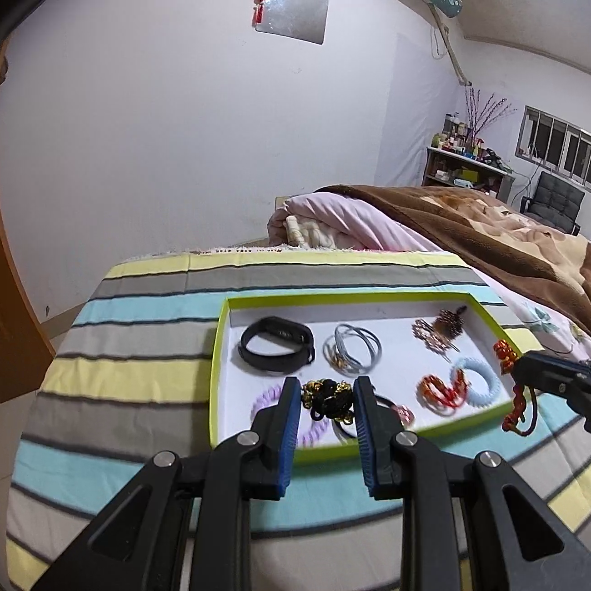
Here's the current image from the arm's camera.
Which is closer to the camera if you compare the jewelry located at (341,360) and the brown blanket located at (553,267)?

The jewelry

Can you estimate how wide the jewelry located at (341,360) actually is in mm? No need to be exact.

46 mm

Along the viewing direction, how far away is the striped cloth located at (123,393) in mm? No need to be exact.

183 mm

